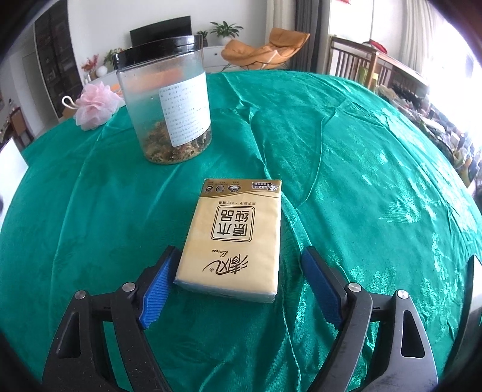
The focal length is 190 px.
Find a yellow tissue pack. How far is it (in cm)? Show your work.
Location: (232, 241)
Opposite edges: (187, 236), (280, 241)
Size in the image = √((280 - 187)² + (241 - 236)²) = 93 px
Real size ≈ 5.2 cm
Depth = focal length × real size / size in the image = 190 × 5.2 / 93 = 10.6 cm
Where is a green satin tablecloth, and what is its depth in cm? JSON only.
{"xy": [346, 157], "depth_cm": 18.0}
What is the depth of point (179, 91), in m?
0.127
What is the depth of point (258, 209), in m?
0.108
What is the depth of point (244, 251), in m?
0.094
